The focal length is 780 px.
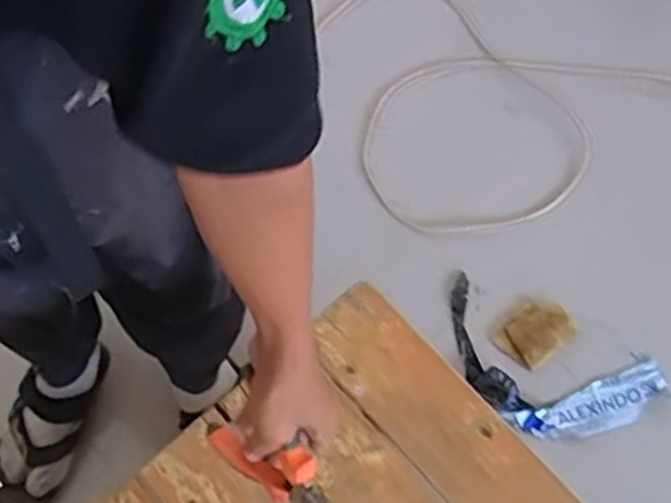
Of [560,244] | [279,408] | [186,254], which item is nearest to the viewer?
[279,408]

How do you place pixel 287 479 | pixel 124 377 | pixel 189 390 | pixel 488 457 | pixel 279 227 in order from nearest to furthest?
pixel 279 227 → pixel 287 479 → pixel 488 457 → pixel 189 390 → pixel 124 377

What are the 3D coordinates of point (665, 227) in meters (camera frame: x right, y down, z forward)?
(0.589, -0.043, 1.373)

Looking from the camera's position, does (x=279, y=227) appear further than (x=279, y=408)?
No

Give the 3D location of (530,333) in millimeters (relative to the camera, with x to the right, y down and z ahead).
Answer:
(298, 126, 1172)

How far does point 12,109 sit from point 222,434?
323 millimetres

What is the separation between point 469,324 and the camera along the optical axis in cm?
119.4

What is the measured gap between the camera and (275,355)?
1.865 ft

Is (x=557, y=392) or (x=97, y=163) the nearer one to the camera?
(x=97, y=163)

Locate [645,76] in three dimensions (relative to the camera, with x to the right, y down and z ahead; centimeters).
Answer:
(55.6, -31.5, 139.0)

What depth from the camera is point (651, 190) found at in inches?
54.38

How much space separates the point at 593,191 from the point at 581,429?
512mm

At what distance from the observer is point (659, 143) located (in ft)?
4.519

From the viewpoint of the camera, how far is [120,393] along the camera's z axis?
130.7 cm

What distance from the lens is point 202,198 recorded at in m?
0.465

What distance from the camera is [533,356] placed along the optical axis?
1149 millimetres

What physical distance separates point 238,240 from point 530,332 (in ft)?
2.588

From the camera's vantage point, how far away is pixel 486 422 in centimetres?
73.6

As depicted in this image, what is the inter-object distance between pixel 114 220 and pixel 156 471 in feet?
0.785

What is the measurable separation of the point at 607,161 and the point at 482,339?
1.567 ft

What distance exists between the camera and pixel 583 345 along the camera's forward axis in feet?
3.865

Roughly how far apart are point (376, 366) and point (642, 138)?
86.7 centimetres

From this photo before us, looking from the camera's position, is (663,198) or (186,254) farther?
(663,198)
